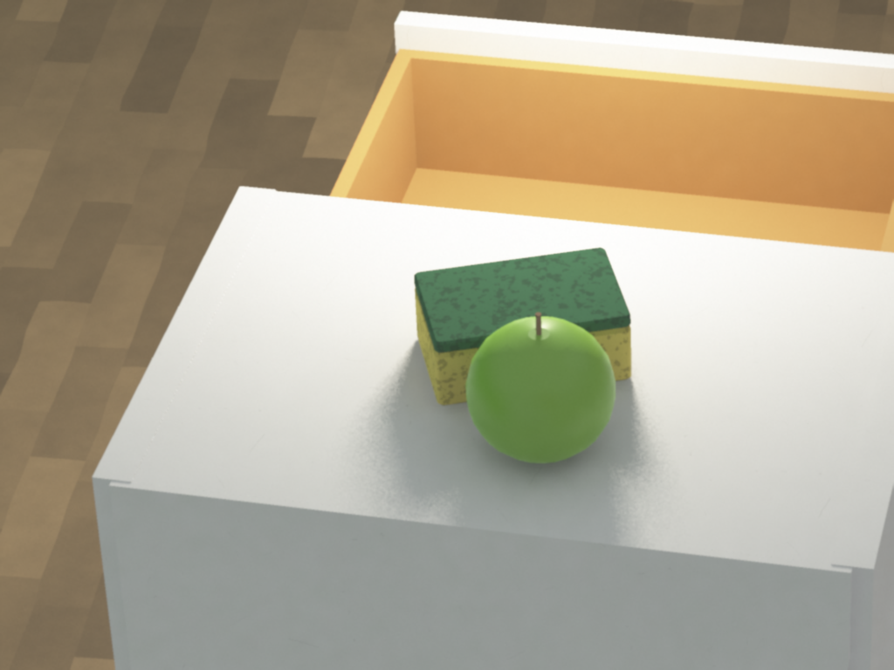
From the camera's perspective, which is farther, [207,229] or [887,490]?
[207,229]

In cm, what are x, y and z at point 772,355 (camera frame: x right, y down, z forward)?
(14.3, 0.9, 164.6)

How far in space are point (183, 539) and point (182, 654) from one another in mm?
66

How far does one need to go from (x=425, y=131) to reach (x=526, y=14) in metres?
1.013

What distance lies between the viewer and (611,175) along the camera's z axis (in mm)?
1942

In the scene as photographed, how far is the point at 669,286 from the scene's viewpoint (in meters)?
1.692

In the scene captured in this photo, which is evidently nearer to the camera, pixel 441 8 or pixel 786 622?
pixel 786 622

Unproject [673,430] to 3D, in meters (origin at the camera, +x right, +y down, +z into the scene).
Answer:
(0.097, 0.041, 1.605)

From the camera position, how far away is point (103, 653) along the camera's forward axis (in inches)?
92.26

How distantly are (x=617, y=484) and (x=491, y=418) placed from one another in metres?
0.061

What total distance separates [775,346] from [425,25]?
355mm

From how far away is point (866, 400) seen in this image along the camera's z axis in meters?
1.616

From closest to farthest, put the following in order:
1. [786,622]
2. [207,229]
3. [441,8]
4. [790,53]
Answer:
[786,622], [790,53], [207,229], [441,8]

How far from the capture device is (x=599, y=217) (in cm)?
192.3

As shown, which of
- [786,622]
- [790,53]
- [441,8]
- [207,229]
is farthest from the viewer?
[441,8]

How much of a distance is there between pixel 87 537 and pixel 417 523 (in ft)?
2.972

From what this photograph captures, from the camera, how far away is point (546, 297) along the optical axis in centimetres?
162.9

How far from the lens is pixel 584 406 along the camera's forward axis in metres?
1.559

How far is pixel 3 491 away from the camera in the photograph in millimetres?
2482

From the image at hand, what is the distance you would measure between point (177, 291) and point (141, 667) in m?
1.031

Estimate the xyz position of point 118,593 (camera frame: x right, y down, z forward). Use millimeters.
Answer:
(-143, 112, 1630)

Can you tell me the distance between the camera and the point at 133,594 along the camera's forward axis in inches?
63.90
